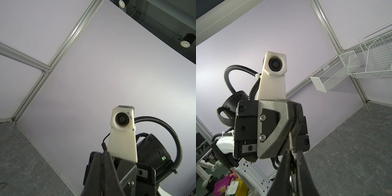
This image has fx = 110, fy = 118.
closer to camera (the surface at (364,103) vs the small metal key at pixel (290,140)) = small metal key at pixel (290,140)
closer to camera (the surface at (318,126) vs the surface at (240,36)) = surface at (240,36)
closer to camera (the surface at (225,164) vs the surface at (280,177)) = surface at (280,177)
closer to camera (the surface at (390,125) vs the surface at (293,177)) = surface at (293,177)
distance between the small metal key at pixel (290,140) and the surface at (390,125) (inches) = 27.2
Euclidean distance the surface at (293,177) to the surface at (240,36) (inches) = 31.8
